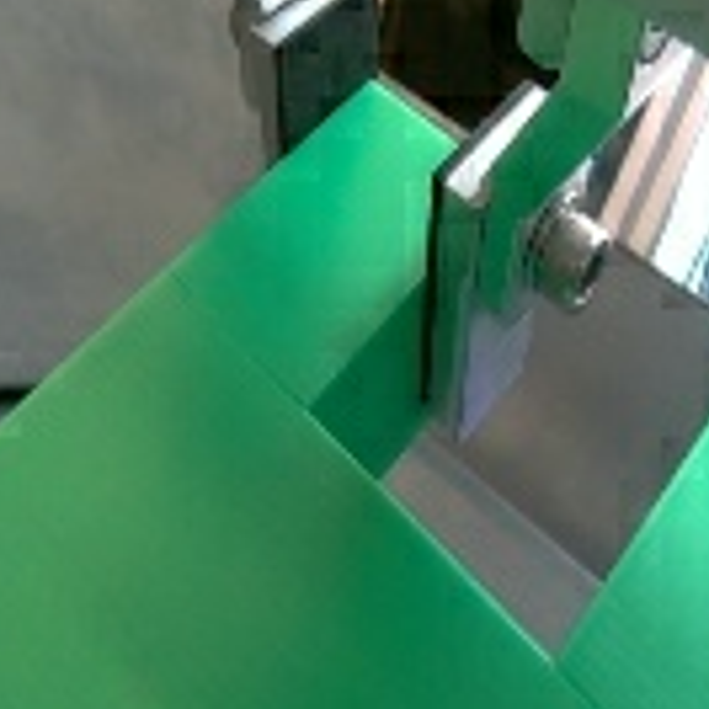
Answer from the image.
- true distance pixel (247, 621) to pixel (663, 290): 48.7 cm
- lens-to-pixel (295, 61) distance: 13.4 cm
- pixel (498, 354) depth value: 13.8 cm
- deeper object, pixel (573, 397) vs pixel (701, 653): Pixel (573, 397)
- pixel (194, 66) depth estimate: 51.3 cm
- pixel (247, 621) or pixel (663, 290) in front: Pixel (247, 621)
- pixel (573, 397) to pixel (194, 66) dist: 28.5 cm
